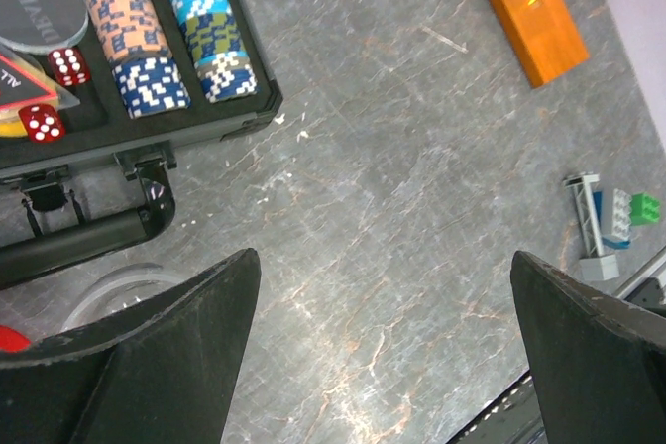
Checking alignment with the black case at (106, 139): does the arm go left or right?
left
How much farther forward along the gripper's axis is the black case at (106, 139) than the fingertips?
approximately 12.9 cm
